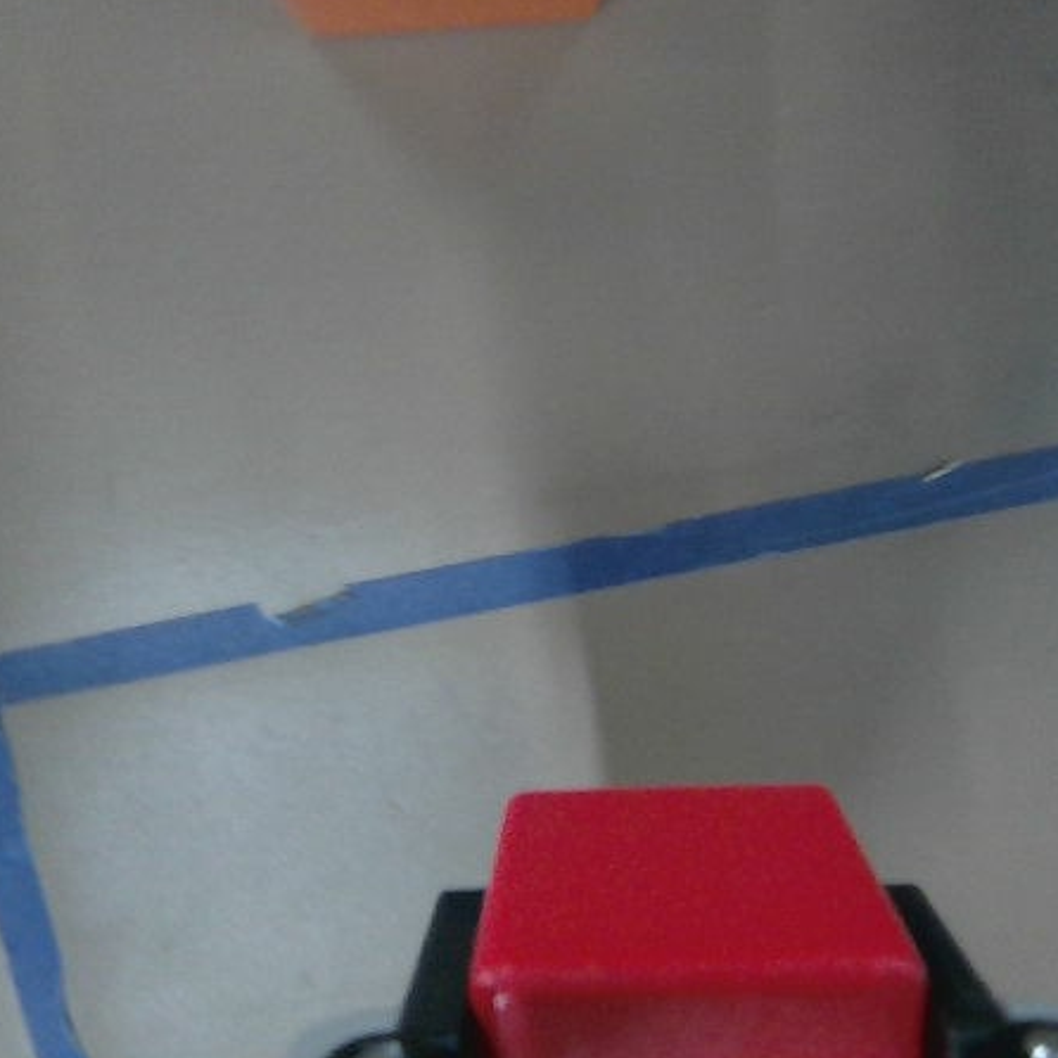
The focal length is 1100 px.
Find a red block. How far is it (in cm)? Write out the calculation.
Position in the image: (693, 952)
Edges: (475, 952), (914, 952)
Apparent size = 914 − 475 = 439 px
Actual size ≈ 4.8 cm
Distance from the camera = focal length × actual size / apparent size = 1100 × 4.8 / 439 = 12.0 cm
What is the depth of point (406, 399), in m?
0.19
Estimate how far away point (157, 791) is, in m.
0.20
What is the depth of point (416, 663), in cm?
20.2
